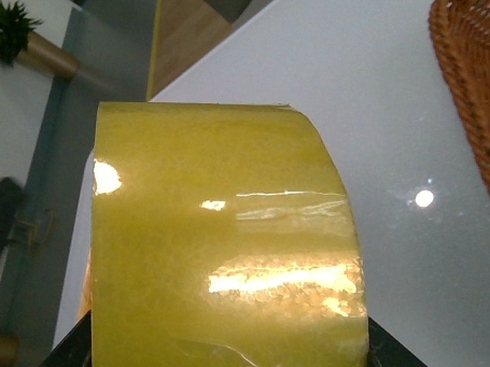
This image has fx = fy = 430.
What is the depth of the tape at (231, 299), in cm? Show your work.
True size ≈ 4.8 cm
Edge pixels: (92, 281), (363, 281)
Apparent size = 363 − 92 = 271 px
Distance = focal length × true size ÷ apparent size = 430 × 4.8 ÷ 271 = 7.6 cm
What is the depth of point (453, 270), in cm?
32.4
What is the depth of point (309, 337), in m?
0.074
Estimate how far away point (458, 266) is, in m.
0.323
